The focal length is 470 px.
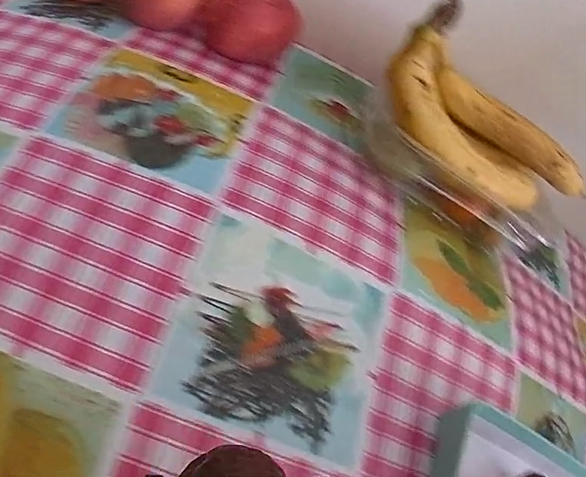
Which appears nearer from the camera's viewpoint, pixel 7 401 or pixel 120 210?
pixel 7 401

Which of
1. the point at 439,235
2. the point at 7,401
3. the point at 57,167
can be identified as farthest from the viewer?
the point at 439,235

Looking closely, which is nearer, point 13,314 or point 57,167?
point 13,314

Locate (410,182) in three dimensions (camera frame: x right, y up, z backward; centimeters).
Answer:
(9.0, 4.6, -35.2)

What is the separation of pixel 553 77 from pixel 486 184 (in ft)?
0.615

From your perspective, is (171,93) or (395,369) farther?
(171,93)

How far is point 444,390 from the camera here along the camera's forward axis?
0.273 m

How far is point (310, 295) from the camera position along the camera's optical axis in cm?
26.3

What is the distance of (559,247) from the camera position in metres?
0.467

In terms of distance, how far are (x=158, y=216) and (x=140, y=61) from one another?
146mm

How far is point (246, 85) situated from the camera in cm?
35.8

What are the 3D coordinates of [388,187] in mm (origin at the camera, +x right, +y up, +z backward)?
(74, 41, -359)

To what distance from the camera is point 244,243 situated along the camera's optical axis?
0.857ft

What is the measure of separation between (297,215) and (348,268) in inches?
1.76

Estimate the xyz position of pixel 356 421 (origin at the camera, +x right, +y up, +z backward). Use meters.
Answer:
(0.036, -0.096, -0.234)

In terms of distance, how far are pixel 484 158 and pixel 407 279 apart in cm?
11.7

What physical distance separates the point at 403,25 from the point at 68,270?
14.35 inches

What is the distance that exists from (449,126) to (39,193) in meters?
0.265

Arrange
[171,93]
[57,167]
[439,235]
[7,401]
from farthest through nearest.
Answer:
[439,235]
[171,93]
[57,167]
[7,401]

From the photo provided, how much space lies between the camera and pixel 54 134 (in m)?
0.249

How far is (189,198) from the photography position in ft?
0.859

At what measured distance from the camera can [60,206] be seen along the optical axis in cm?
22.6

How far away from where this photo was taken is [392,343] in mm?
272
